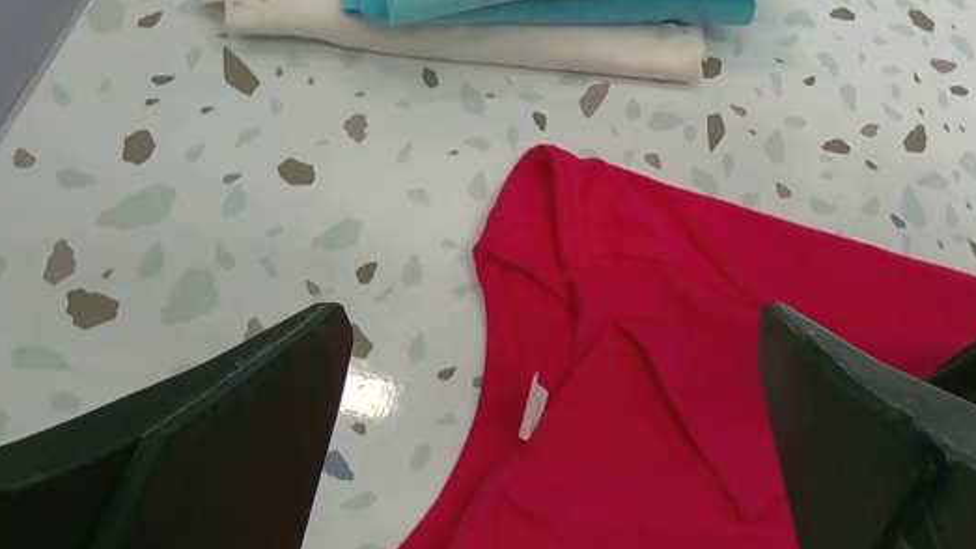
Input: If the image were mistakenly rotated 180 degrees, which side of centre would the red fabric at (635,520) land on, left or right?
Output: left
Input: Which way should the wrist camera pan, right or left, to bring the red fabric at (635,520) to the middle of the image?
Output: right
